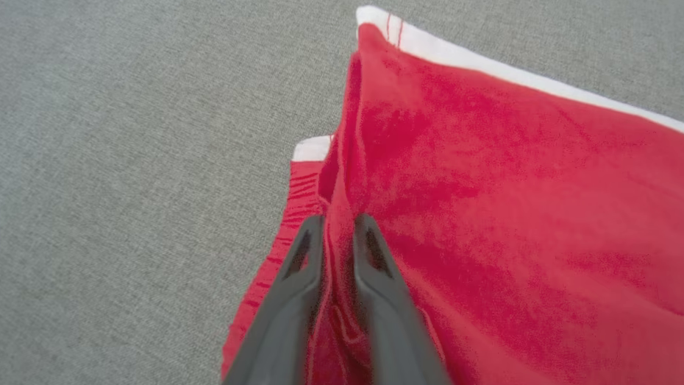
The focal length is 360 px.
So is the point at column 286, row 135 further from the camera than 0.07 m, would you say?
Yes.
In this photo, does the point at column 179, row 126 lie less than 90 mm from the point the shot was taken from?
No.
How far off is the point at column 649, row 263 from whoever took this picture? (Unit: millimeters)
Roughly 130 mm.
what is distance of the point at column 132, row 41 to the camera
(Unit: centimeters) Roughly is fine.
Looks like 20 cm.
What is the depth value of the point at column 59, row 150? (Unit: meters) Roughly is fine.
I'd estimate 0.18 m.
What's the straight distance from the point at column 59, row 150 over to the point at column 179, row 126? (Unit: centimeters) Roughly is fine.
They're about 6 cm apart.
